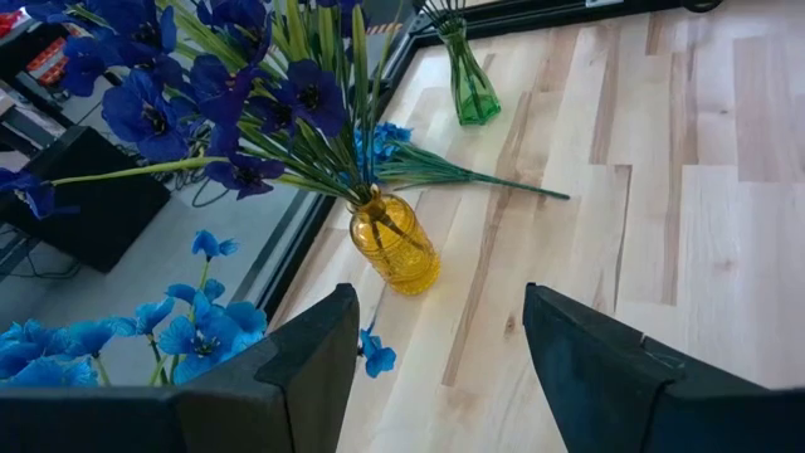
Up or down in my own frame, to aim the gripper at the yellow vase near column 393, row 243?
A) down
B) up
A
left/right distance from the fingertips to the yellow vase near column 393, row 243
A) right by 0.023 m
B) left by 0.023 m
B
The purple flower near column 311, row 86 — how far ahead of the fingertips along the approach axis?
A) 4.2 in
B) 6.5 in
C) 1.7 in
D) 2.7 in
A
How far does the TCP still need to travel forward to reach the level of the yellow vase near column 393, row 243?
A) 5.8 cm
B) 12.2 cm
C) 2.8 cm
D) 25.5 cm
D
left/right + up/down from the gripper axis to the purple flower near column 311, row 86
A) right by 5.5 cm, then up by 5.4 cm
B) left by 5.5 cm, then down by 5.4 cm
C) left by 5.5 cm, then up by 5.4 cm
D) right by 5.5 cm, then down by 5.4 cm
C
